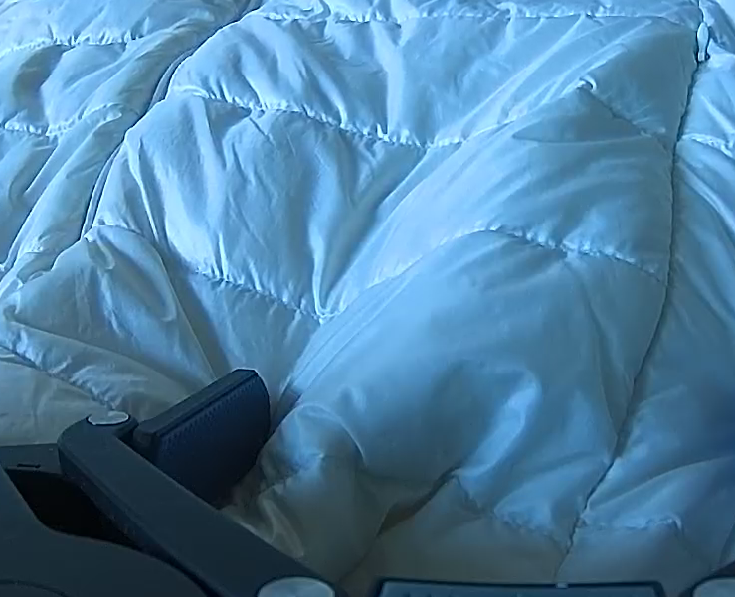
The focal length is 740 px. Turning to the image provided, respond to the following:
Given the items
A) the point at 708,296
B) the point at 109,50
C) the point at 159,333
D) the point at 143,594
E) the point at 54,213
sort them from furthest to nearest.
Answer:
1. the point at 109,50
2. the point at 54,213
3. the point at 159,333
4. the point at 708,296
5. the point at 143,594

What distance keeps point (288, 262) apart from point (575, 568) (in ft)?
0.324

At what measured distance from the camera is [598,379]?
0.430 ft

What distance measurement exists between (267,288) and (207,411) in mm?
59

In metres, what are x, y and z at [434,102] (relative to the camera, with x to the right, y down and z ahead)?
(0.019, -0.056, 0.208)

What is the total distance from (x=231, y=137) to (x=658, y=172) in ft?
0.376

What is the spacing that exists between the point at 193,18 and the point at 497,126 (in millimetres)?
149

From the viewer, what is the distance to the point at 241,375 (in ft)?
0.478

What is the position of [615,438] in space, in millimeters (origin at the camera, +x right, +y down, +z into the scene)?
(44, 26, 129)

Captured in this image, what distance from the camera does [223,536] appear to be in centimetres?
7.2

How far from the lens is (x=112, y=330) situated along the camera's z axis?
0.555ft

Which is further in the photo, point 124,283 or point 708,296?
point 124,283

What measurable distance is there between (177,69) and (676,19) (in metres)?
0.167

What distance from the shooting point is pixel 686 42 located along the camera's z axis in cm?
20.0

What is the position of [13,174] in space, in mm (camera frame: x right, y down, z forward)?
(-119, -37, 223)

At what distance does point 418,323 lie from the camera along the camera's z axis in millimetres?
140

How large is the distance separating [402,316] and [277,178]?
67mm

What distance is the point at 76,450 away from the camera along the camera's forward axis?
0.087m

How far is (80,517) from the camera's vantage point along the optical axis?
0.290 ft

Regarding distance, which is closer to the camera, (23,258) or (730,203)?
(730,203)

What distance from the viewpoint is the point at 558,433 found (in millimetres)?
128

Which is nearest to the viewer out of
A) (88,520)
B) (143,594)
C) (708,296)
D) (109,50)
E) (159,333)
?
(143,594)

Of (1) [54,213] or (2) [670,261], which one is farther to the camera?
(1) [54,213]
